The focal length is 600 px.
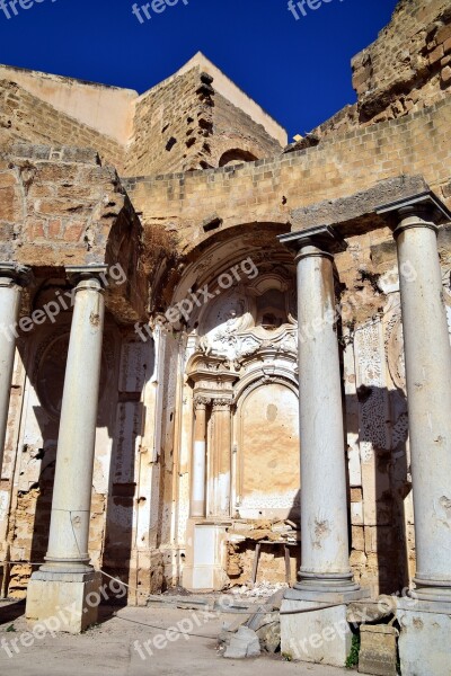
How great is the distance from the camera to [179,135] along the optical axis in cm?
1858

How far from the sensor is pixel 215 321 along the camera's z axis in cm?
1346

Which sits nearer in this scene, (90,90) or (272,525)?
(272,525)

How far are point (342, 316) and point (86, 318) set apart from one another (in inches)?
178

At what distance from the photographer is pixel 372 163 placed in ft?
36.6

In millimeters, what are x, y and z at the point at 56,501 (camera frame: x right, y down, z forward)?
(-2401, 2337, 8555)

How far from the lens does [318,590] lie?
22.5 feet

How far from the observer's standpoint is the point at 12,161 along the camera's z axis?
1000cm

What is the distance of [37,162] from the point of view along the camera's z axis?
395 inches

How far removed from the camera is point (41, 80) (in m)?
19.9

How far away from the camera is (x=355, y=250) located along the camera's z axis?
11.0 metres

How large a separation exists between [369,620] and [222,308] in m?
8.15

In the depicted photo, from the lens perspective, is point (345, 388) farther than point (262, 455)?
No

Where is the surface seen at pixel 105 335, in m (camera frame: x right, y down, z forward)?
(-2.43, -0.06, 12.15)

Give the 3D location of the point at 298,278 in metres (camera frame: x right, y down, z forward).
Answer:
(1.03, -0.84, 8.51)

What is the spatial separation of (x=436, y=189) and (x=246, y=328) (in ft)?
16.1

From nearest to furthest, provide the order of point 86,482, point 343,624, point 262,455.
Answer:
1. point 343,624
2. point 86,482
3. point 262,455

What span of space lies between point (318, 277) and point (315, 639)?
4.46 m

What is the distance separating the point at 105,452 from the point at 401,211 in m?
6.96

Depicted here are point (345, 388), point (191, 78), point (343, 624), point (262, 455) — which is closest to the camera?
point (343, 624)

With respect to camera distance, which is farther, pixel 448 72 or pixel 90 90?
pixel 90 90

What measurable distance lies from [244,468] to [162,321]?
349 centimetres

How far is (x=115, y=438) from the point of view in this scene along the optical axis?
448 inches
